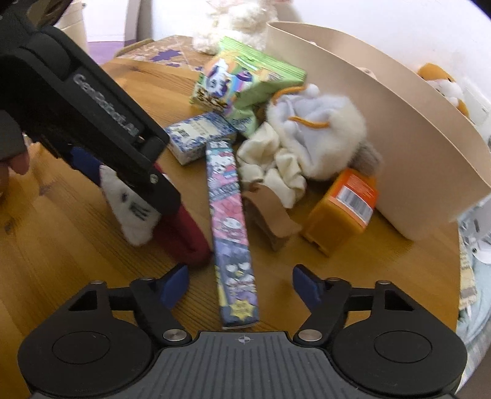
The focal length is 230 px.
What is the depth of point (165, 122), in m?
0.249
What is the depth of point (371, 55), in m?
0.254
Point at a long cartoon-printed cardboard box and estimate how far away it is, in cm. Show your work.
Pixel: (228, 227)
Endpoints: (212, 236), (247, 233)
Span in the image = sqrt((247 - 212)^2 + (236 - 233)^2) = 35 px
Real span: about 2.4 cm
Depth = focal length * real span / span in the image = 230 * 2.4 / 35 = 15.8 cm
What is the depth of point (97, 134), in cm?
6.9
